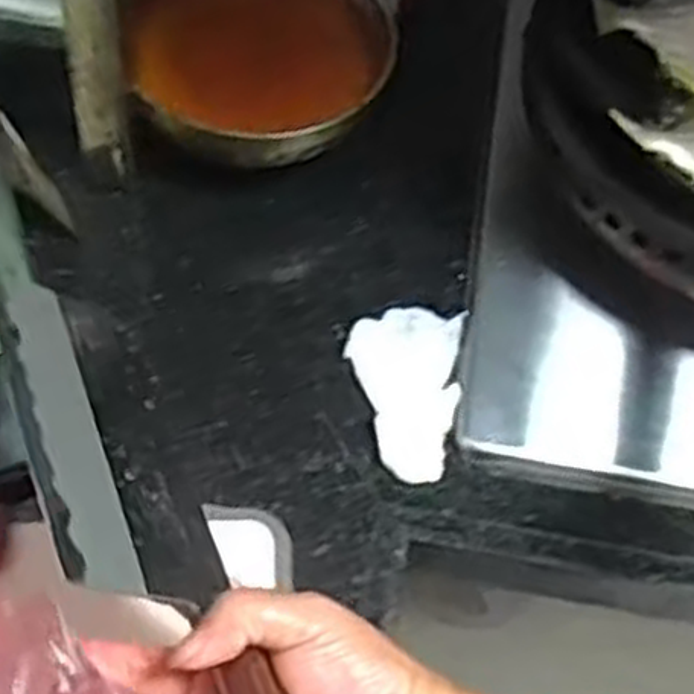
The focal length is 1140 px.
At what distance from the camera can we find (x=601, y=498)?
62.4 cm

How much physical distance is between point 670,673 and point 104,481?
519mm

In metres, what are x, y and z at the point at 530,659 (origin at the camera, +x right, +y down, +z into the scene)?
(0.132, 0.225, 0.822)

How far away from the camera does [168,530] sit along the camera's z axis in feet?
1.50

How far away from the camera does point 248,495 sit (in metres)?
0.60

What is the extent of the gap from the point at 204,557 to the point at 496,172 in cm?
36.5

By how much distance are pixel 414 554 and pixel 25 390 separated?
231 millimetres

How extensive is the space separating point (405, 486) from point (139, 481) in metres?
0.18

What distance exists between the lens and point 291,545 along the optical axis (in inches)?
22.19

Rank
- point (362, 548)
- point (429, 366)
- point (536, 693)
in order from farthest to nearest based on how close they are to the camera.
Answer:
point (536, 693) → point (429, 366) → point (362, 548)

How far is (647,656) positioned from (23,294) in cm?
52.6

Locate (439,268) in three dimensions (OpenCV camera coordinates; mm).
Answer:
(56, -48, 692)

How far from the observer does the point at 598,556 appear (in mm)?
601

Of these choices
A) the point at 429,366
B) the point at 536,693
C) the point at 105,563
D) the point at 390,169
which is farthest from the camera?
the point at 536,693

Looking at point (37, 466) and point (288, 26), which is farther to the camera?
point (288, 26)

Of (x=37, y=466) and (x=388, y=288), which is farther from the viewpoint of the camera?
(x=388, y=288)

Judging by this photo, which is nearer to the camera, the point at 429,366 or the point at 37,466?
the point at 37,466

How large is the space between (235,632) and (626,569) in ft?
0.87

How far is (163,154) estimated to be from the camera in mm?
705

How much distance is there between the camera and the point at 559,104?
60.8 centimetres

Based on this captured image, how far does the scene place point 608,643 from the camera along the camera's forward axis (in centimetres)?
80.6

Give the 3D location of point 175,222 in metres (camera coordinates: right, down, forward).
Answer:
(-0.104, -0.075, 0.686)

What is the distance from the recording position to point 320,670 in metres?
0.41
